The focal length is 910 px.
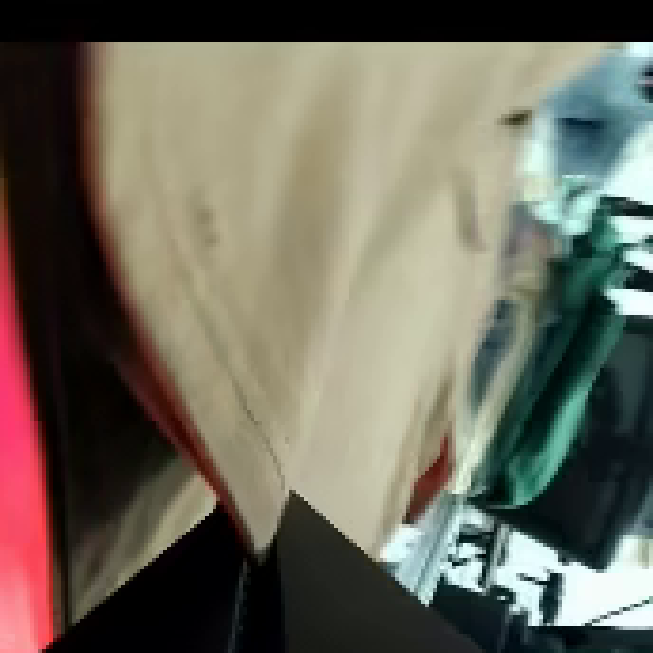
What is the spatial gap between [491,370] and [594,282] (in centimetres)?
13.6

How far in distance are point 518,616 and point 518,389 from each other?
0.783ft

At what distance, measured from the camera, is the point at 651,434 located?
1.70m

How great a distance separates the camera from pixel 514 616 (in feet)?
2.67

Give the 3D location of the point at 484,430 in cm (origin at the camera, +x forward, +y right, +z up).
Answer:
(99.4, 16.9, -11.3)

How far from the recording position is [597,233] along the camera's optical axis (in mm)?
936

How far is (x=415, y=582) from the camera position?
0.82 meters

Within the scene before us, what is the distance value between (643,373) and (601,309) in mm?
879

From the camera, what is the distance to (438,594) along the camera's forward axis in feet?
2.71

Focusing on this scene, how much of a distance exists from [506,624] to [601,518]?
1.01m

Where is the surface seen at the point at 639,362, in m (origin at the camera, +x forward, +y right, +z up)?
(1.702, 0.568, -0.067)

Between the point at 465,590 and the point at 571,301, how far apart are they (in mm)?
288

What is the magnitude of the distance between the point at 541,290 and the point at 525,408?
0.437 feet

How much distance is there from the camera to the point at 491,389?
3.170 ft

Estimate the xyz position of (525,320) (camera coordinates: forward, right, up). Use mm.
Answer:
(913, 195, 5)

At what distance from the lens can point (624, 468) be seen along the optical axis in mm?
1722

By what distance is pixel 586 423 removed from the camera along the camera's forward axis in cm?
174.4

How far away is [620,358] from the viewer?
171.5cm
